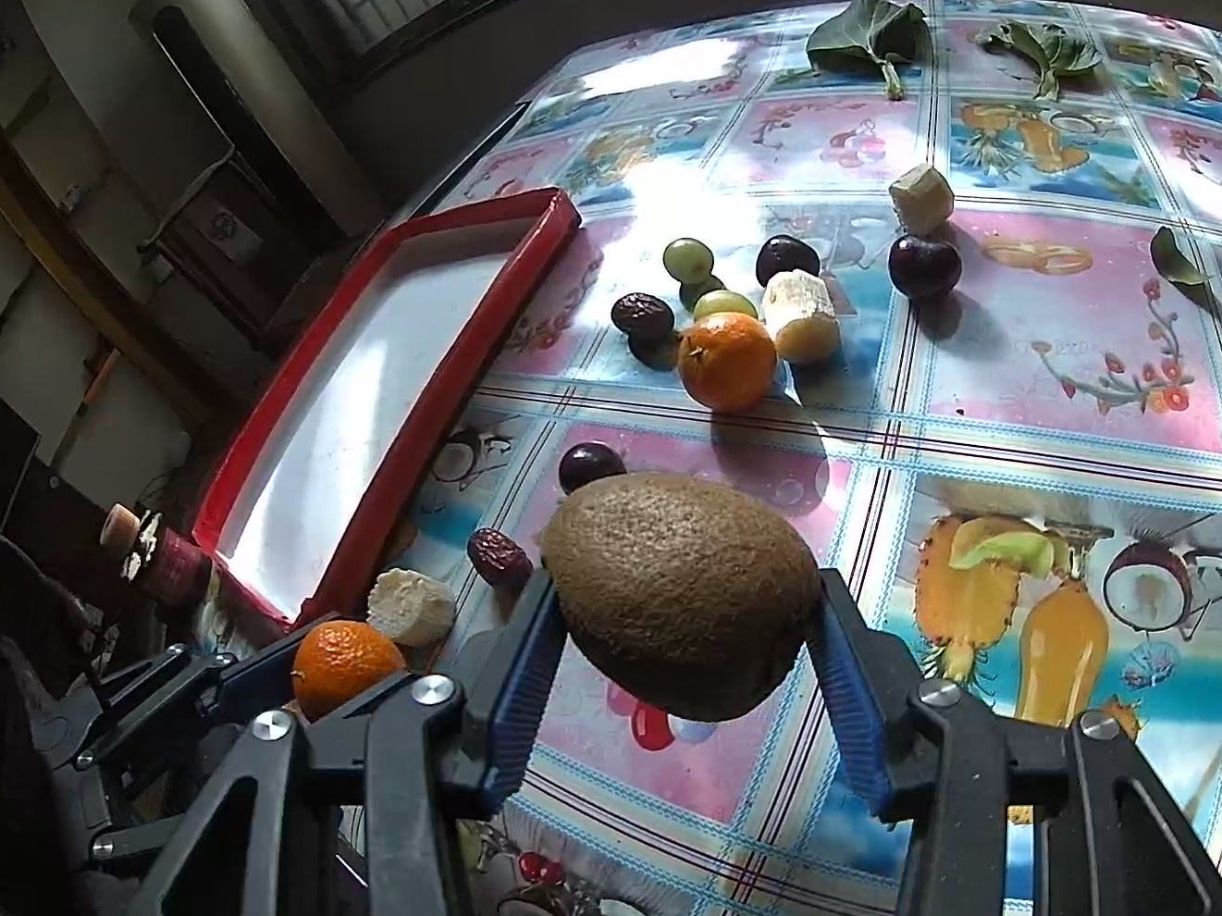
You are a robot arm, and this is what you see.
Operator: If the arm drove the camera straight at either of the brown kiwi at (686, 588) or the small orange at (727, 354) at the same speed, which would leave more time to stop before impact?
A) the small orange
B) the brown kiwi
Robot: A
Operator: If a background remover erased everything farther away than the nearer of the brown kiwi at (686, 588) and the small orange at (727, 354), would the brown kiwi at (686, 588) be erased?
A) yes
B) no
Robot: B
